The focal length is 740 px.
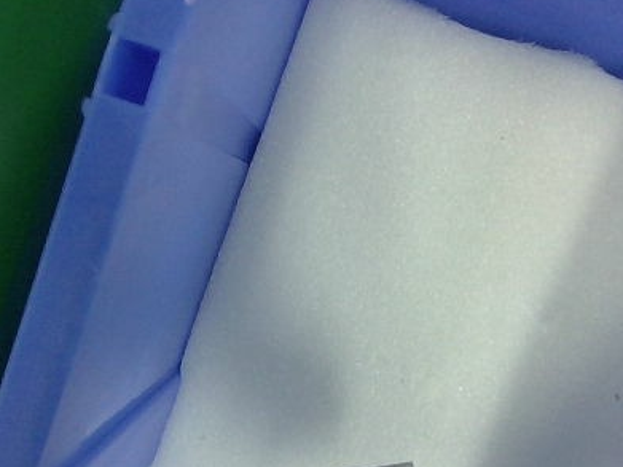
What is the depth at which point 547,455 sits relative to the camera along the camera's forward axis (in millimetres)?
233

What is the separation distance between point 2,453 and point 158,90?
2.83 inches

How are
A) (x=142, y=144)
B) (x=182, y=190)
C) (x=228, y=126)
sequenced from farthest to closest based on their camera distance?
(x=228, y=126) > (x=182, y=190) > (x=142, y=144)

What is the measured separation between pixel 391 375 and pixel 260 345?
1.69 inches

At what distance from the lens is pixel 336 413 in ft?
0.774

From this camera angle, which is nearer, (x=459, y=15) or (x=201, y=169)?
(x=201, y=169)

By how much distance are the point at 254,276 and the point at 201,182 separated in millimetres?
60

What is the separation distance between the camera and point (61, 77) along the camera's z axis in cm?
19.9

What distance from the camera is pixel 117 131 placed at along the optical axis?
12.9 centimetres

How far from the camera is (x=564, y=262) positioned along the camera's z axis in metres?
0.230

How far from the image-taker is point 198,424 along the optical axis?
0.782 ft

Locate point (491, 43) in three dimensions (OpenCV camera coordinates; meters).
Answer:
(0.055, -0.058, 0.229)

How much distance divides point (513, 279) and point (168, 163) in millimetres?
127

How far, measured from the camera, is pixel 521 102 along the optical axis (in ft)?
0.752

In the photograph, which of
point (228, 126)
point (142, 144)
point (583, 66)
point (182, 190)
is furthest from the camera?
point (583, 66)

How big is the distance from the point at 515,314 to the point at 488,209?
3.4 centimetres

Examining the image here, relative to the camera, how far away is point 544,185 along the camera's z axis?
9.04 inches

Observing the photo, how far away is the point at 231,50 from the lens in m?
0.166

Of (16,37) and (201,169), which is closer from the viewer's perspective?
(201,169)

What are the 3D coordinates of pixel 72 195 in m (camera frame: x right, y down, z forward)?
(-0.042, -0.007, 0.129)

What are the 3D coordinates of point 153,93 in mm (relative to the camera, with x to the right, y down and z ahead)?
(-28, -25, 129)

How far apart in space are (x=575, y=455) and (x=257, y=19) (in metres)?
0.164
